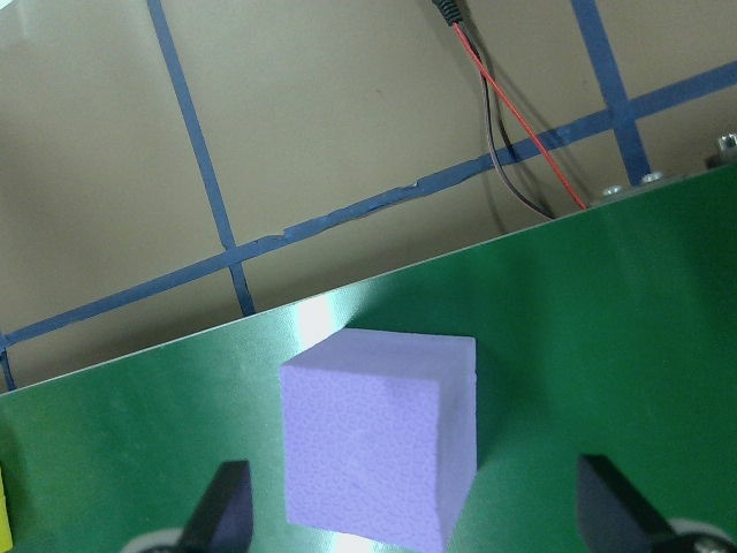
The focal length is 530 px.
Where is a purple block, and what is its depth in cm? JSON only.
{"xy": [380, 454], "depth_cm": 18.4}
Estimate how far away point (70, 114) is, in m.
0.384
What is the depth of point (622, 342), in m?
0.201
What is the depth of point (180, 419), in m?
0.283
